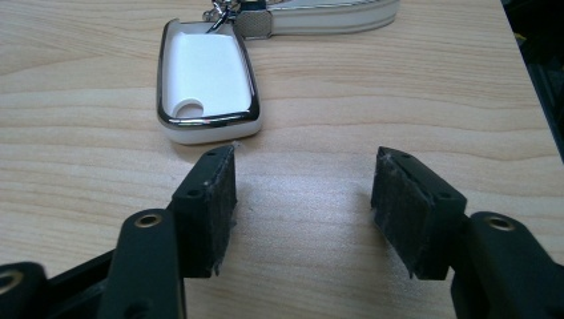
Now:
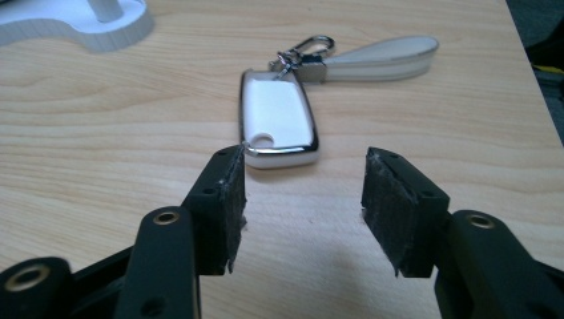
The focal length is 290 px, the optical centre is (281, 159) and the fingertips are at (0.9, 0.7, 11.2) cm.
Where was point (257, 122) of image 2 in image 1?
[183, 87]
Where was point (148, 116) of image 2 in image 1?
[45, 83]
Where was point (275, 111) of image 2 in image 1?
[207, 72]
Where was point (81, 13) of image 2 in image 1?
out of view
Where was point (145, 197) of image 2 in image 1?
[37, 189]
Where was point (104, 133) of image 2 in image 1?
out of view
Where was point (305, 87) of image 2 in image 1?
[246, 41]
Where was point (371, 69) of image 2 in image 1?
[327, 18]
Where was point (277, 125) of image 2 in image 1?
[209, 89]
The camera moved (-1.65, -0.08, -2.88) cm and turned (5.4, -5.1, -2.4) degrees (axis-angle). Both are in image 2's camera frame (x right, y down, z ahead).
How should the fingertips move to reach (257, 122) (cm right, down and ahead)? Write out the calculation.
In image 1: (183, 87)
Lens distortion: small
Corrected for the turn = (183, 87) rotated by (-5.4, 5.1, 2.4) degrees = (215, 114)
Shift in x = 215 - 257 = -42 px
Pixels from centre = 215 - 281 = -66 px
Depth = (focal length * move right - pixels from centre * move ahead) / shift = (290 * (-1.65) - (-66) * (-2.88)) / (-42) = (-478.5 - 190.08) / (-42) = -668.58 / (-42) = 15.9 cm
Right of the camera = (x - centre x) * depth / focal length = (257 - 281) * 15.9 / 290 = -1.3 cm
Down from the camera = (y - centre y) * depth / focal length = (122 - 159) * 15.9 / 290 = -2.0 cm
Offset = (right, down, depth) - fingertips = (-1.3, -2.0, 15.9) - (0.9, 0.7, 11.2) = (-2.2, -2.7, 4.7) cm
Between the fingers? no
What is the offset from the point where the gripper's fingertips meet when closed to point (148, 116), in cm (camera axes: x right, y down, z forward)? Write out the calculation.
In image 1: (45, 83)
Lens distortion: small
Corrected for the turn = (45, 83) rotated by (-5.4, 5.1, 2.4) degrees = (92, 107)
Shift in x = 92 - 148 = -56 px
Pixels from centre = 92 - 281 = -189 px
Depth = (focal length * move right - pixels from centre * move ahead) / shift = (290 * (-1.65) - (-189) * (-2.88)) / (-56) = (-478.5 - 544.32) / (-56) = -1022.82 / (-56) = 18.3 cm
Right of the camera = (x - centre x) * depth / focal length = (148 - 281) * 18.3 / 290 = -8.4 cm
Down from the camera = (y - centre y) * depth / focal length = (116 - 159) * 18.3 / 290 = -2.7 cm
Offset = (right, down, depth) - fingertips = (-8.4, -2.7, 18.3) - (0.9, 0.7, 11.2) = (-9.3, -3.4, 7.1) cm
Between the fingers? no
